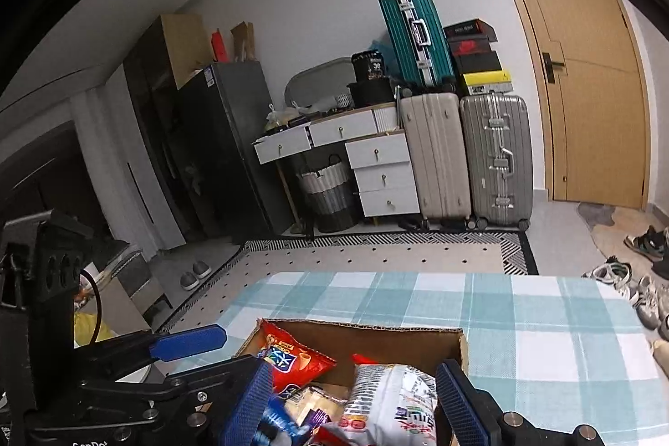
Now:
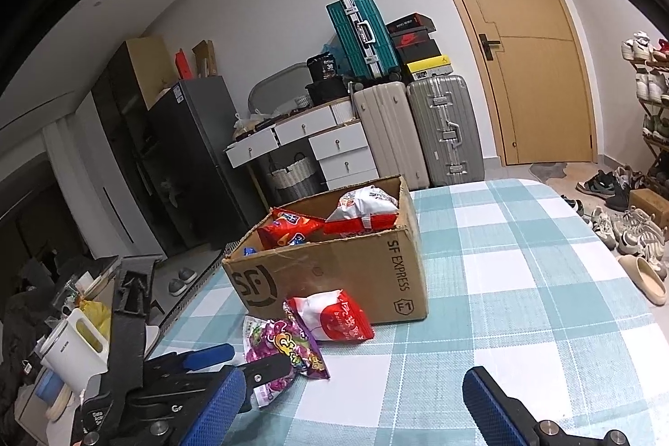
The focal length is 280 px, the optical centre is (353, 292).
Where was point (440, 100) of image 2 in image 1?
[496, 122]
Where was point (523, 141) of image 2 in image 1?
[574, 176]
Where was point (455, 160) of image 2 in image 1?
[503, 192]
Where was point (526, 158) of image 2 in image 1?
[575, 196]
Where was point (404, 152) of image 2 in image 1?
[448, 174]
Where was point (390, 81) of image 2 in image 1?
[443, 92]
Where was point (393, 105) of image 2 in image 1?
[443, 120]
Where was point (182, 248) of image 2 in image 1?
[202, 236]
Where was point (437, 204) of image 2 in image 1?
[495, 314]
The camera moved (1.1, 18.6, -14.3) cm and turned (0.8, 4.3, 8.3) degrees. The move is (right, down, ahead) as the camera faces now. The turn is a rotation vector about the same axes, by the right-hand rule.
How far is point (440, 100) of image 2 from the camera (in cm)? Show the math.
Match in image 1: (496, 122)
Lens distortion: too large to triangulate
Estimated depth ≈ 144.7 cm
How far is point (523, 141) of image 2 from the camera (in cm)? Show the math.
Match in image 1: (574, 176)
Lens distortion: too large to triangulate
Estimated depth ≈ 176.1 cm
